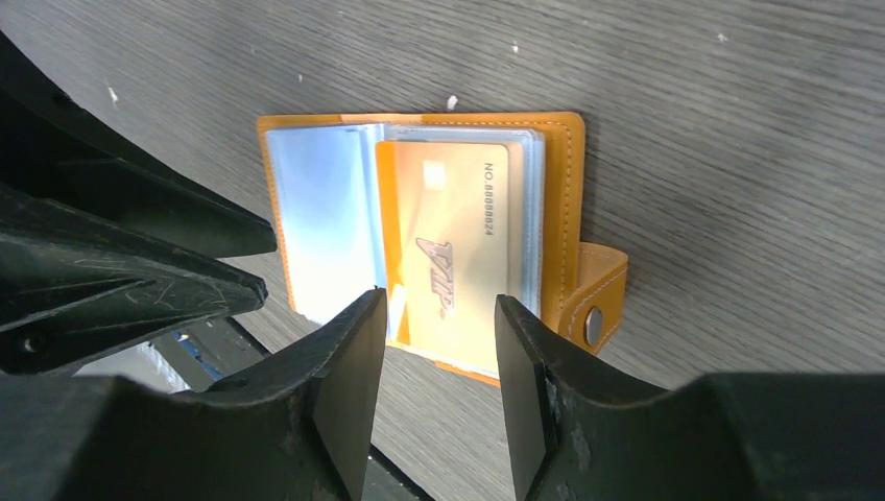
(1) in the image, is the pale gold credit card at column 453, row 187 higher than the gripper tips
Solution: yes
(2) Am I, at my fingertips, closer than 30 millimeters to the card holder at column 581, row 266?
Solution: no
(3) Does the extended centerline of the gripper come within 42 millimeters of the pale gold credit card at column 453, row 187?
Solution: yes
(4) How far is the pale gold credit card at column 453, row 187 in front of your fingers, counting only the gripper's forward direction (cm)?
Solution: 3.5 centimeters
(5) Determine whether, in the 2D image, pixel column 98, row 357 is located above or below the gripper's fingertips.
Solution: below
